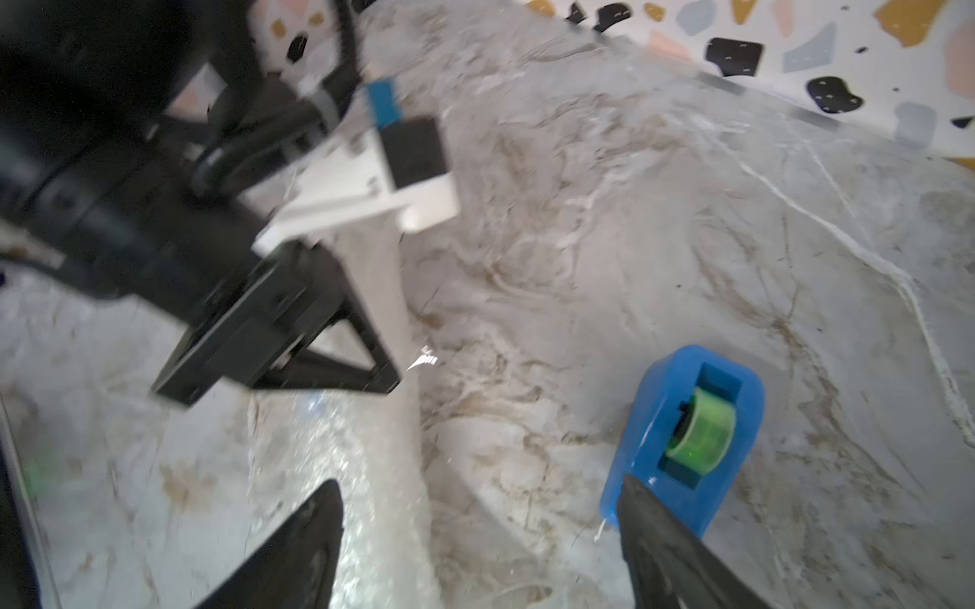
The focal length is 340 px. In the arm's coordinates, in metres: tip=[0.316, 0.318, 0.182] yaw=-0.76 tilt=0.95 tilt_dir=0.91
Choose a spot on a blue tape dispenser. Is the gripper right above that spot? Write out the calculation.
Blue tape dispenser: at (685, 421)
Going straight down, the gripper lands at: (515, 495)
Offset right in the picture ≈ 0.105 m
Offset up in the picture ≈ 0.036 m
Picture right, in the arm's axes = (cos(yaw), sin(yaw)) = (cos(-0.76), sin(-0.76)) = (0.725, -0.689)
Picture up, in the arm's axes = (-sin(yaw), cos(yaw)) = (0.689, 0.725)
Move = offset right × picture right + offset up × picture up = 0.105 × (0.725, -0.689) + 0.036 × (0.689, 0.725) = (0.101, -0.046) m
New position = tip + move = (0.316, 0.318) + (0.101, -0.046) = (0.417, 0.272) m
Length of the move = √(0.101² + (-0.046)²) = 0.111 m
Lined up (within 0.02 m)? 0.111 ≥ 0.02, so no
